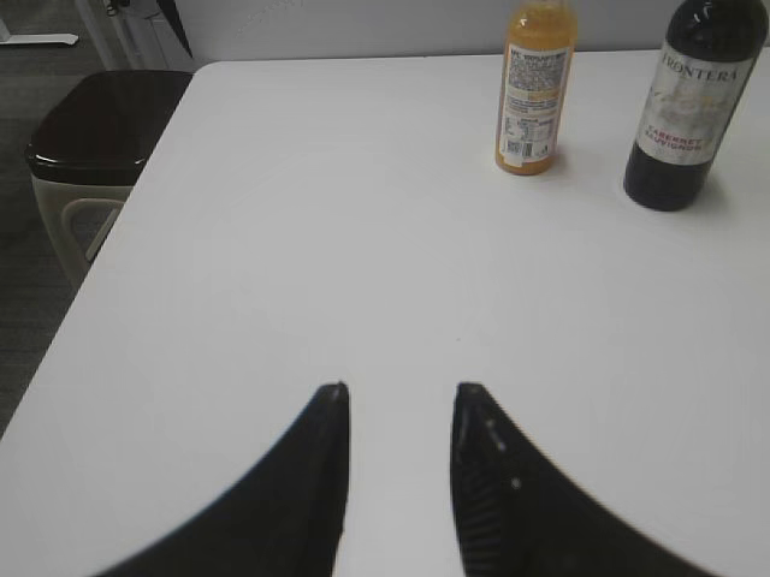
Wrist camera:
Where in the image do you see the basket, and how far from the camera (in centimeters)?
I can't find the basket in this picture.

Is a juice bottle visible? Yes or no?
yes

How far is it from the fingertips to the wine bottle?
34.0 cm

